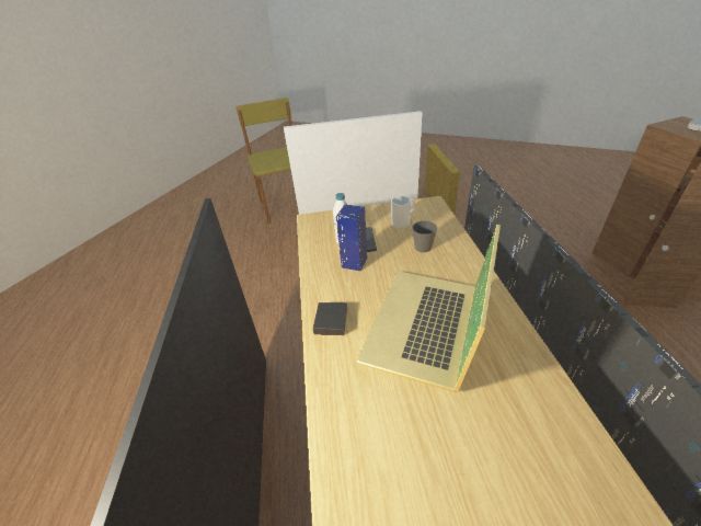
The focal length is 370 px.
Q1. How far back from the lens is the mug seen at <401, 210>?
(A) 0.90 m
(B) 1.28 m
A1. B

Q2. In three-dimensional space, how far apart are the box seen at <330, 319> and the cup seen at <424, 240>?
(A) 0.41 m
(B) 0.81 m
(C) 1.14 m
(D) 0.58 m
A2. A

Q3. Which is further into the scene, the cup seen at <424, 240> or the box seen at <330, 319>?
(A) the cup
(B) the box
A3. A

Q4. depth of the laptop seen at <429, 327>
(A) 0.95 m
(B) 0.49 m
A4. A

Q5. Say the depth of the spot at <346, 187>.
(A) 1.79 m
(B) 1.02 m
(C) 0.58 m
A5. A

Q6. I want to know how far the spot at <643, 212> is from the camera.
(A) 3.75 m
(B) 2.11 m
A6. B

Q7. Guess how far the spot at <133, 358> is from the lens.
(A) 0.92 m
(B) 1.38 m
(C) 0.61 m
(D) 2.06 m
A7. D

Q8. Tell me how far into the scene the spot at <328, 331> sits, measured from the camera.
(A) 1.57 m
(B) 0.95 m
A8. B

